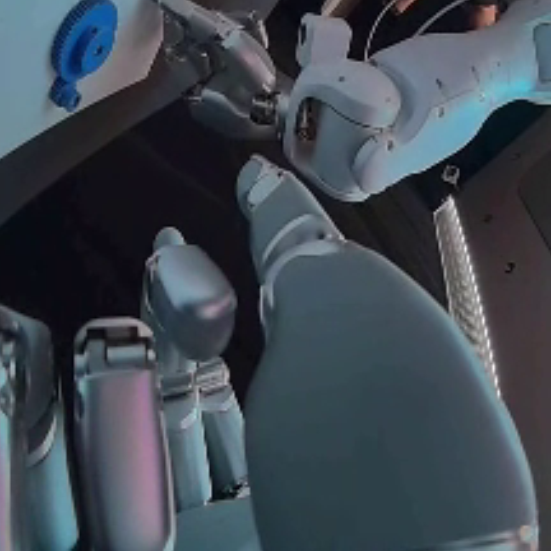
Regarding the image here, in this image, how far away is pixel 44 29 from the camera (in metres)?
0.177

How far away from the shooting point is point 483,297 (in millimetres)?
1896

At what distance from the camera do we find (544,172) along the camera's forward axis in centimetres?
198.6

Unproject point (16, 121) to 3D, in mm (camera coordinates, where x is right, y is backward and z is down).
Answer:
(-198, -210, -98)

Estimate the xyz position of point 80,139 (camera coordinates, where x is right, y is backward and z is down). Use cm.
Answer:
(-22.5, -35.1, -13.0)

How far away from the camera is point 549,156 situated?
6.591 ft

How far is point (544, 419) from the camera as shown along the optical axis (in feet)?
3.936

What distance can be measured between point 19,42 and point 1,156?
88mm

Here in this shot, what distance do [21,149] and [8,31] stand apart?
0.130m

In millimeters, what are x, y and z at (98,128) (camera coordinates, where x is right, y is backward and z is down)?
(-218, -380, -148)

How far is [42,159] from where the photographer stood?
0.298 meters

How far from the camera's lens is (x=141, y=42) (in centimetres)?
31.5

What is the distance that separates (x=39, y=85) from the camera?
0.211 metres

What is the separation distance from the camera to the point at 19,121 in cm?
21.3
